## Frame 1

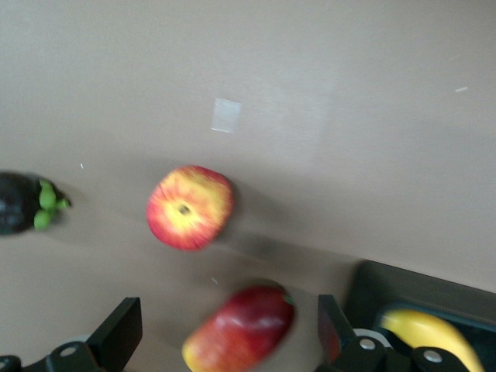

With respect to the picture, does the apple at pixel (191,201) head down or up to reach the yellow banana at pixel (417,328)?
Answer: down
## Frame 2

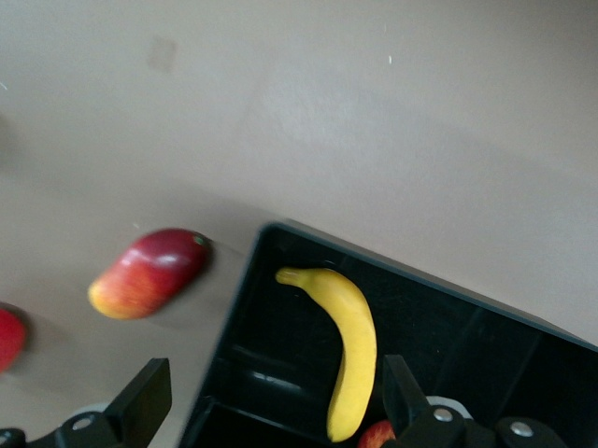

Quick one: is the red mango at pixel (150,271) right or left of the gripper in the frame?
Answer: left
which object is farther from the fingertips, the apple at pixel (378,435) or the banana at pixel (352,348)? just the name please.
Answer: the apple
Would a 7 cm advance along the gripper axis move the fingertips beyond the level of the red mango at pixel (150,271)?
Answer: nope
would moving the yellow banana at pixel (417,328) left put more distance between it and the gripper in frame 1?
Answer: nope
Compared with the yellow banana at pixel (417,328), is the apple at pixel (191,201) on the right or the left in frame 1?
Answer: left
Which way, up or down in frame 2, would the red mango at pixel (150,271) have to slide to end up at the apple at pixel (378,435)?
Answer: down
